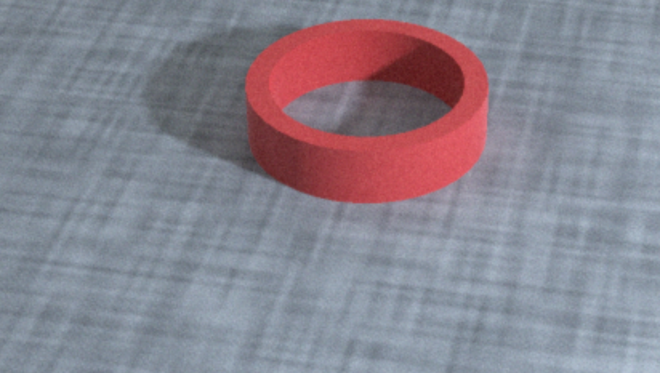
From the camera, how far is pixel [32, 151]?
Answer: 68.9 cm
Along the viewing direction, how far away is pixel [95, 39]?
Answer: 75.6 cm
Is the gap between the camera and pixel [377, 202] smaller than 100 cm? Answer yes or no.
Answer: yes
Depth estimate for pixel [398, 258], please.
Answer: 63.0 cm
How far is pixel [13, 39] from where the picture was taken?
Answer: 75.7 cm
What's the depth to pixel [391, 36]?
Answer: 71.1 cm
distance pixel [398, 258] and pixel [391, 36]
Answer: 11.9 cm
